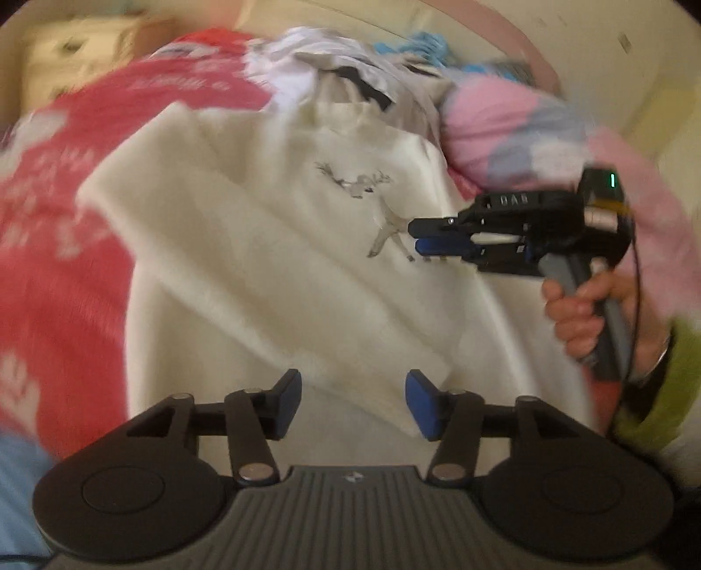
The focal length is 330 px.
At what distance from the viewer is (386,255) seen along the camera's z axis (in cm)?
31.2

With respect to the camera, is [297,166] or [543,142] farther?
[543,142]

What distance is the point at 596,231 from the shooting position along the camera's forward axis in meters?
0.20

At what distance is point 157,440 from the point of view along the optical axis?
6.4 cm

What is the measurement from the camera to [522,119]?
0.48 m

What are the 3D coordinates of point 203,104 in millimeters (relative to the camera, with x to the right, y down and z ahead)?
(-223, -287, 391)

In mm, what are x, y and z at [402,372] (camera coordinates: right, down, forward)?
(36, 53, 233)

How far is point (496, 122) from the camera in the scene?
516 mm

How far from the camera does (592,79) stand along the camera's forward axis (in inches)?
43.29

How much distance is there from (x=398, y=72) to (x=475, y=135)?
0.650 feet

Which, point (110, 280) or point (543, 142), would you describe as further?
point (543, 142)

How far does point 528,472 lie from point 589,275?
22.9 centimetres

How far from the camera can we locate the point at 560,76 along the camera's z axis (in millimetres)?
1111

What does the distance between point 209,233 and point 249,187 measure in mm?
85

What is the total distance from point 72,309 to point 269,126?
13.35 inches

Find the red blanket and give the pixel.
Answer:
(60,272)

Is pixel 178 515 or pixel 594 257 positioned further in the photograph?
pixel 594 257

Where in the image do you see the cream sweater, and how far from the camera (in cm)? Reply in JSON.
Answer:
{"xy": [271, 245], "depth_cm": 25.8}

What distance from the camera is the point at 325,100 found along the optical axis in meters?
0.44
